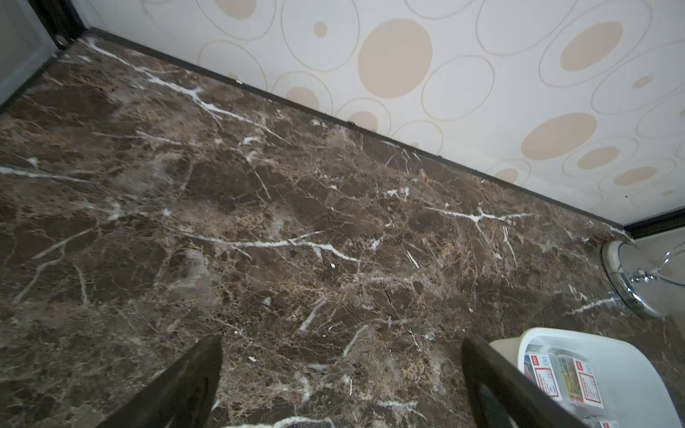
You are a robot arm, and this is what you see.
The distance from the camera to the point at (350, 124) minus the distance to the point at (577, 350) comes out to 0.129m.
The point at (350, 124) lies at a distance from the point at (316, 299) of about 0.293m.
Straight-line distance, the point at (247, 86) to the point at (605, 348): 0.595m.
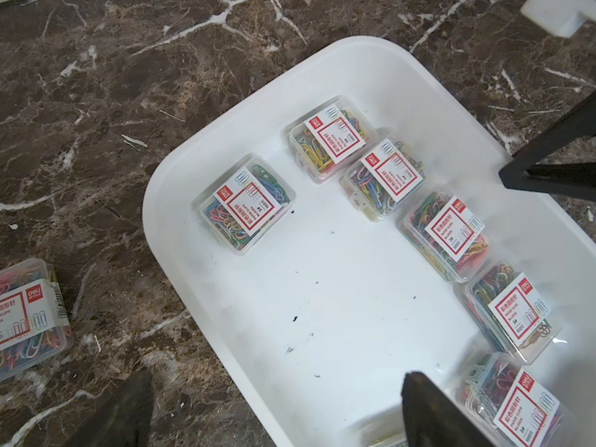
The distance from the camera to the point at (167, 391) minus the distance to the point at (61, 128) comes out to -0.036m.
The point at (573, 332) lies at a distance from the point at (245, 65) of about 0.369m.
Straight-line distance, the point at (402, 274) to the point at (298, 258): 0.093m.
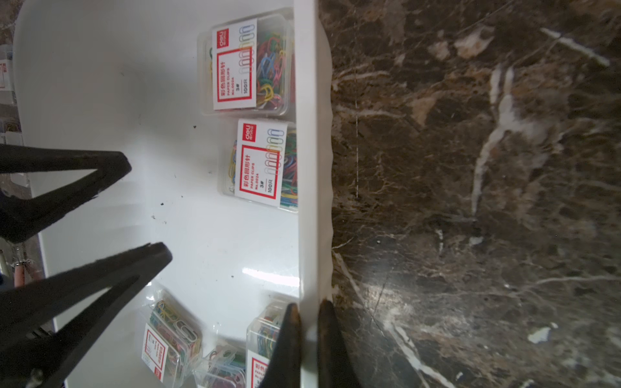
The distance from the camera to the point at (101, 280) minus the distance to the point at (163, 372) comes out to -0.117m.
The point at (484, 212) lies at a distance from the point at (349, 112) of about 0.094m.
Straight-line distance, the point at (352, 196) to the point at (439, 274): 0.068m.
